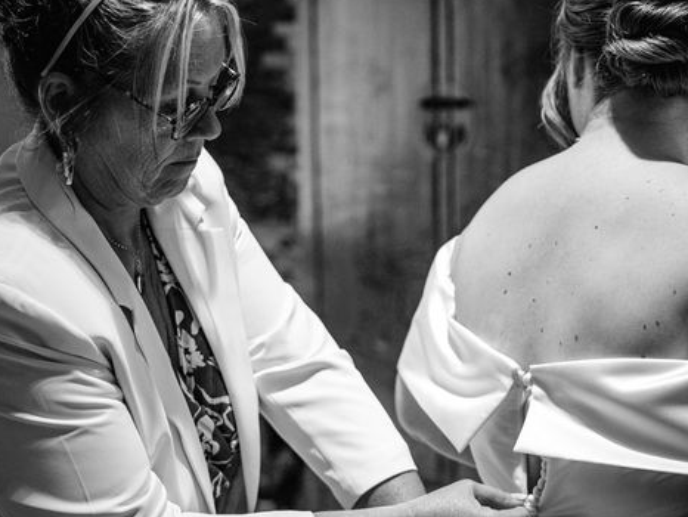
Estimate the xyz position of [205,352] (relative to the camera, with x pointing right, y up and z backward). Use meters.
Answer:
(-0.20, -0.14, -1.88)

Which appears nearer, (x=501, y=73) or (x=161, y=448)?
(x=161, y=448)

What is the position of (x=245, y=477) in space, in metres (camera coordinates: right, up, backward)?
(-0.14, -0.32, -1.89)

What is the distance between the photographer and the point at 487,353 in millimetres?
1704

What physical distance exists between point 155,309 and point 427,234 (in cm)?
238

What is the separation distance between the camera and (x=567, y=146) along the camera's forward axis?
1.83m

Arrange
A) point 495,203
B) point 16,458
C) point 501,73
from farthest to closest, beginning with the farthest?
point 501,73 > point 495,203 > point 16,458

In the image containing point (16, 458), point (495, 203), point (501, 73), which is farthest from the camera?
point (501, 73)

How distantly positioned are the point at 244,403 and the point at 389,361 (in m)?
2.53

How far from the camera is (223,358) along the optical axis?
6.10 feet

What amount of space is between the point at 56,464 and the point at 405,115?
2827 millimetres

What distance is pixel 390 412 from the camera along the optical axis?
14.3 ft

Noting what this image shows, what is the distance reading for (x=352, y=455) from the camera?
1.92m

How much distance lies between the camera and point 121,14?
5.14 feet

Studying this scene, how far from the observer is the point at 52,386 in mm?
1496

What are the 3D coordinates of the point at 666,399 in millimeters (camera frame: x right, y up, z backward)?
(384, -168, -1500)

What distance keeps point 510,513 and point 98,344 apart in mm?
561

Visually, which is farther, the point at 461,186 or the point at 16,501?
the point at 461,186

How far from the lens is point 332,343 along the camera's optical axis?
6.75ft

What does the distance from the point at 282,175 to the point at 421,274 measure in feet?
4.18

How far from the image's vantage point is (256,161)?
5.37 metres

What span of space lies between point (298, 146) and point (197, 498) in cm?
352

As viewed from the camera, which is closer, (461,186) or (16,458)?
(16,458)
